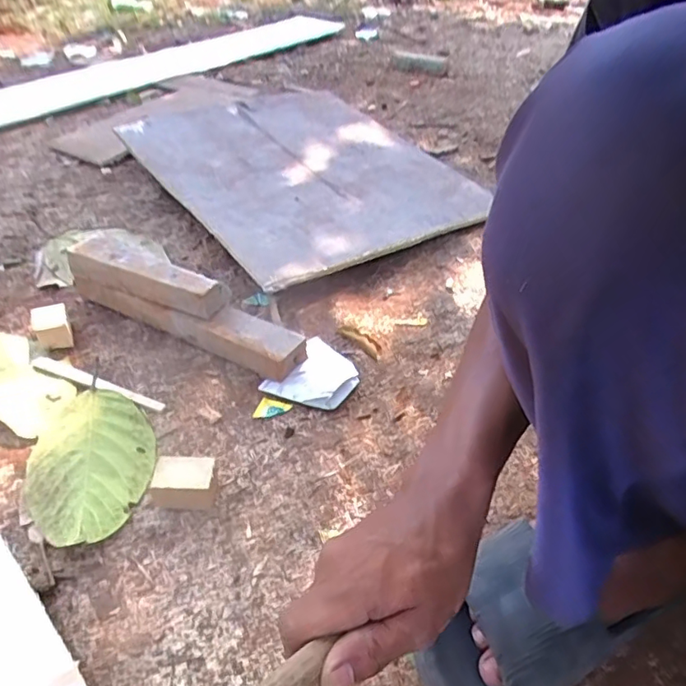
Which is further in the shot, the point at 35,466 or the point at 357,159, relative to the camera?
the point at 357,159

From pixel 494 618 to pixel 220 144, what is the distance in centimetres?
93.2

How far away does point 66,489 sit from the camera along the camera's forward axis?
0.536 meters

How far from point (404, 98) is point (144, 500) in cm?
121.4

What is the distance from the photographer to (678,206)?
16.8 cm

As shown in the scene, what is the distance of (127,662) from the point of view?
0.435 meters

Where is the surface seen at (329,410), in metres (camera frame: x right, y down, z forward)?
(-0.016, 0.077, 0.634)

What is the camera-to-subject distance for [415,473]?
36.1cm

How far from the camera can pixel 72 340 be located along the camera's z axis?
2.308ft

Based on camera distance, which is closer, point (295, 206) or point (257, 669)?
point (257, 669)

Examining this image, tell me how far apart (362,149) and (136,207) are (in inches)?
17.40

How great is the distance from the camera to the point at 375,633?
27.6cm

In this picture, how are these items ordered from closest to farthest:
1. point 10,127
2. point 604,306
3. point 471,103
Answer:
1. point 604,306
2. point 10,127
3. point 471,103

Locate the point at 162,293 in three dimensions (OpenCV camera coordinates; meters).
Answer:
(-0.224, -0.062, 0.687)

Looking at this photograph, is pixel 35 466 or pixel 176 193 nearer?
pixel 35 466

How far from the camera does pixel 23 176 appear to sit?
3.467 feet

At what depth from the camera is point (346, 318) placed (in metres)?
0.759

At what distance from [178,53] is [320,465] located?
4.705ft

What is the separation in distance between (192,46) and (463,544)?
1.708 meters

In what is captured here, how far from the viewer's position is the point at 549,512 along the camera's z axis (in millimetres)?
275

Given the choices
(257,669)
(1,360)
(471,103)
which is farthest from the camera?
(471,103)

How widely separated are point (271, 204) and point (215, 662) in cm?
66.8

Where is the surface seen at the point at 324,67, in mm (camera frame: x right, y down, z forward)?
(-54, -808, 1618)
